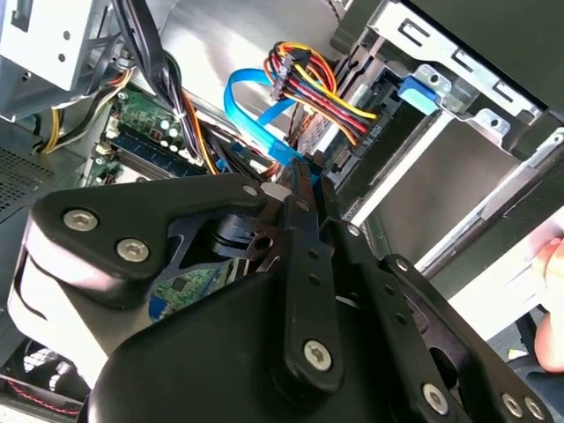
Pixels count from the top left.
How far back from the lens is the coloured power lead at (317, 88)?
[1] 15.7 cm
[2] 33.6 cm
[3] 3.4 cm
[4] 7.3 cm
1
Range to the surface at (478, 324)?
[1] 44.1 cm
[2] 21.6 cm
[3] 10.6 cm
1
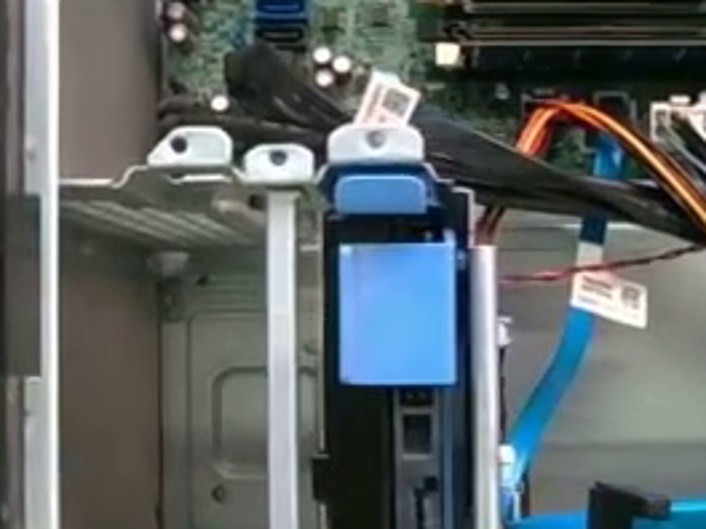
How far back from the lens is the surface at (22, 426)?
[1] 19.0 cm
[2] 39.4 cm
1
Range to the surface at (645, 484)?
[1] 34.3 cm
[2] 17.8 cm
1
